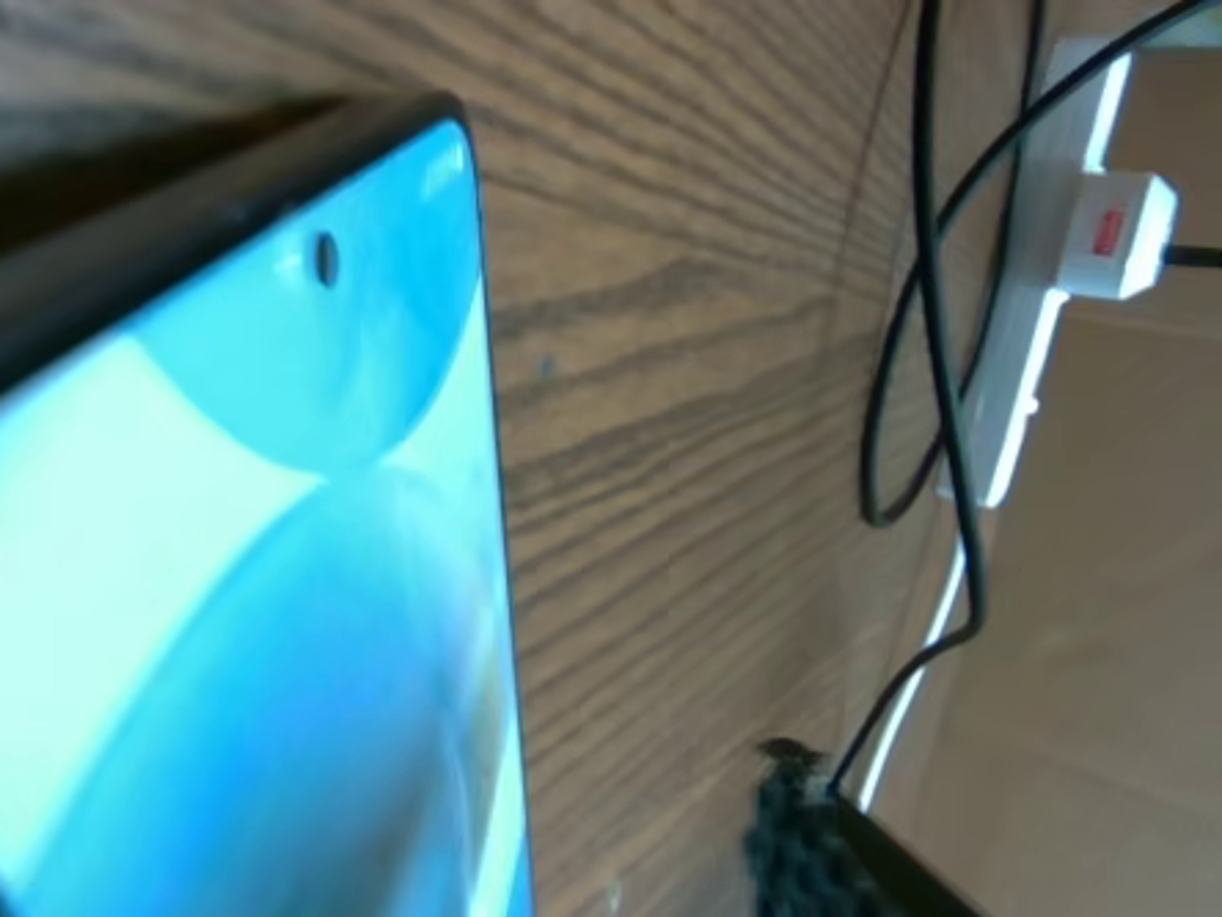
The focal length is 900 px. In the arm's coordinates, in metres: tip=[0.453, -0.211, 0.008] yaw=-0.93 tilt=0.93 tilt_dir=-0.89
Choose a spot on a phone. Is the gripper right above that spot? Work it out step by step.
Phone: pixel (111, 604)
Where the gripper would land: (349, 737)
Gap right in the image ≈ -0.034 m
Gap up in the image ≈ 0.042 m
Image right, in the arm's axes = (cos(yaw), sin(yaw)) = (cos(-0.93), sin(-0.93)) = (0.598, -0.802)
Image up, in the arm's axes = (-sin(yaw), cos(yaw)) = (0.802, 0.598)
Move = gap right * image right + gap up * image up = -0.034 * (0.598, -0.802) + 0.042 * (0.802, 0.598) = (0.013, 0.052) m
New position = tip + move = (0.453, -0.211) + (0.013, 0.052) = (0.466, -0.159) m
Distance to move = sqrt(0.013^2 + 0.052^2) = 0.054 m
Lined up (within 0.02 m)? 0.054 >= 0.02, so no
